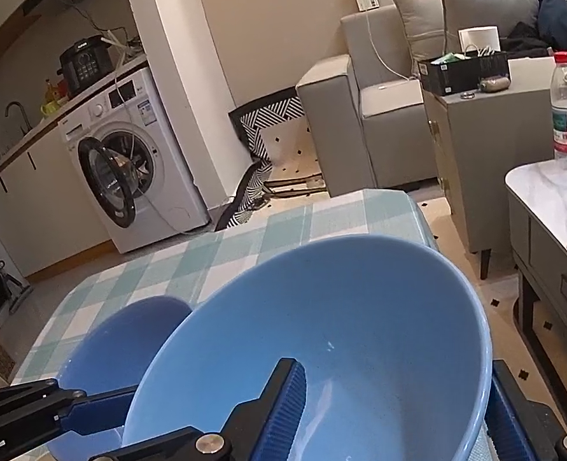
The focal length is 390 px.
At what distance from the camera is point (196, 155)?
177.6cm

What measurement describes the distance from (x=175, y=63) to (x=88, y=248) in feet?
4.205

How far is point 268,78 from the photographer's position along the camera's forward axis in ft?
6.745

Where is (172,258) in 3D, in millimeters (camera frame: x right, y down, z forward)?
(-186, 41, 629)

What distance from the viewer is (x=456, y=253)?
1.046 meters

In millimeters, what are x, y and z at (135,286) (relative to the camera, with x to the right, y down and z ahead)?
(-245, 83, 599)

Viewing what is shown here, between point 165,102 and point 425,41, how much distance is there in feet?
3.892

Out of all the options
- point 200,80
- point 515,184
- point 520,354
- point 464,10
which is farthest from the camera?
point 200,80

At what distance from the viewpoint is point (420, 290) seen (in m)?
0.160

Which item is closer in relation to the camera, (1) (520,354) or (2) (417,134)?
(1) (520,354)

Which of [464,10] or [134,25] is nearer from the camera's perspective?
[464,10]

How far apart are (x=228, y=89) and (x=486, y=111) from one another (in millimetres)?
1705

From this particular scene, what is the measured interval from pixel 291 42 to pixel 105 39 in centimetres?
100.6

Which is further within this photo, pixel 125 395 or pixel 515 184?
pixel 515 184

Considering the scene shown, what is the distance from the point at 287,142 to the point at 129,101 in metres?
0.951

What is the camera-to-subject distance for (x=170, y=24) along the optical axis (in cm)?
155.0

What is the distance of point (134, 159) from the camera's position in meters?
1.773

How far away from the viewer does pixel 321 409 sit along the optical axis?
0.191 m

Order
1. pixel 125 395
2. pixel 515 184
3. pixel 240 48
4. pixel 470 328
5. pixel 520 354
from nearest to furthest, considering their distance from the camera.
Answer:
pixel 470 328, pixel 125 395, pixel 515 184, pixel 520 354, pixel 240 48

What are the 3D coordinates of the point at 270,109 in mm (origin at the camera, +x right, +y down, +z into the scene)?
(-96, -673, 2120)

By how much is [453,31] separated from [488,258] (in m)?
0.975

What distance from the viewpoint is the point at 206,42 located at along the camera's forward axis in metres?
1.903

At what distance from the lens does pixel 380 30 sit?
167.5 cm
